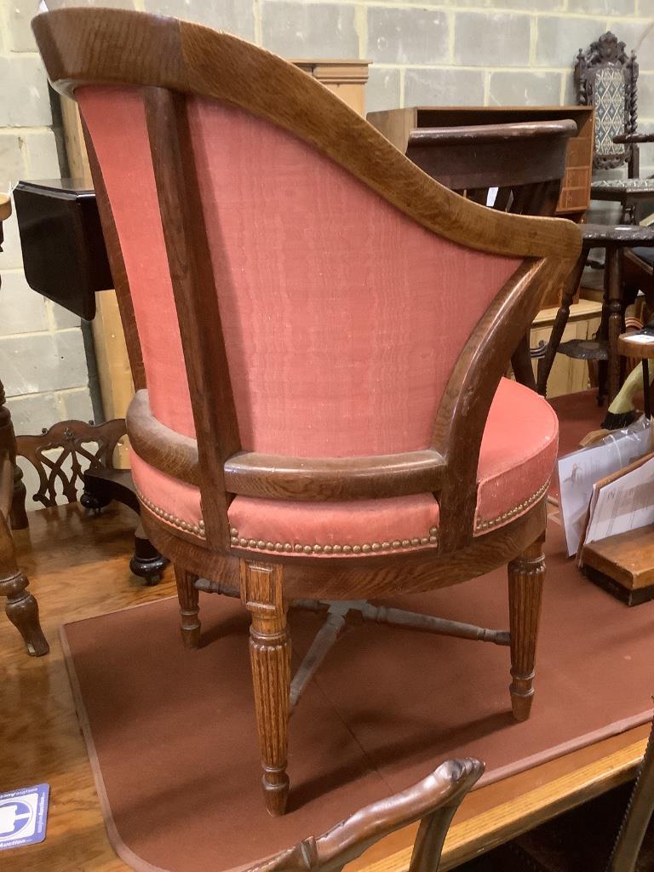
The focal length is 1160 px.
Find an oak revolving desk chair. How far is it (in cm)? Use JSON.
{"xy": [307, 344], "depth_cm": 131.3}
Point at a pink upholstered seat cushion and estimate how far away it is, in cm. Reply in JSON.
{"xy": [383, 518], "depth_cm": 136.0}
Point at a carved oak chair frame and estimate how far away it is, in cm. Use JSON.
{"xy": [209, 381], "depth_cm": 132.5}
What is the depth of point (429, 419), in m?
1.378
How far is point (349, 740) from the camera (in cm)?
164.7
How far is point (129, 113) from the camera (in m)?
1.256
